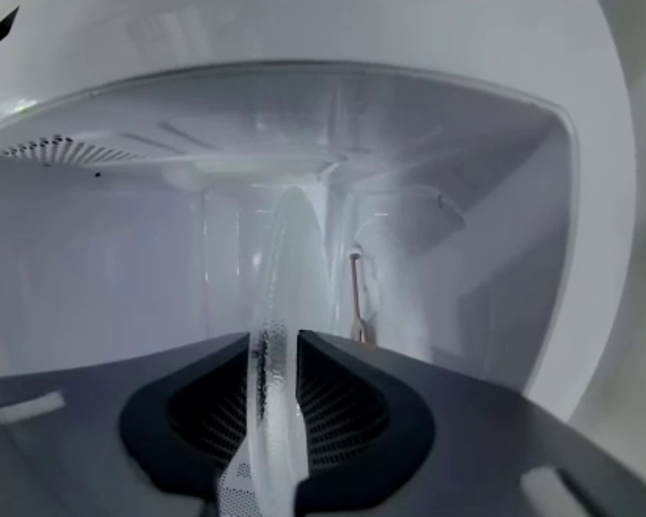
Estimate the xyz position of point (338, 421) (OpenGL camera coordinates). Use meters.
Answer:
(0.007, -0.063, -0.084)

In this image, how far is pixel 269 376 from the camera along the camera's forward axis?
105mm

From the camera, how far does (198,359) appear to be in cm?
7.4

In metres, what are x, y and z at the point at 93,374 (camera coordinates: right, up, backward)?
(-0.062, -0.036, -0.046)

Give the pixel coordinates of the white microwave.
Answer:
[84,250]

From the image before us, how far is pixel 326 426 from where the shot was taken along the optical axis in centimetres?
9.0

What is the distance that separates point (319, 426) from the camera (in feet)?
0.308

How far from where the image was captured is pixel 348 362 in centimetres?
8.5

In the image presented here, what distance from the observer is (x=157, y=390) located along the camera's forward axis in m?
0.052

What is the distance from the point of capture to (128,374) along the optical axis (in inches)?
2.08

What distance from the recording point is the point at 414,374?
7.5 cm

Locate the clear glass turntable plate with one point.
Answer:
[289, 250]
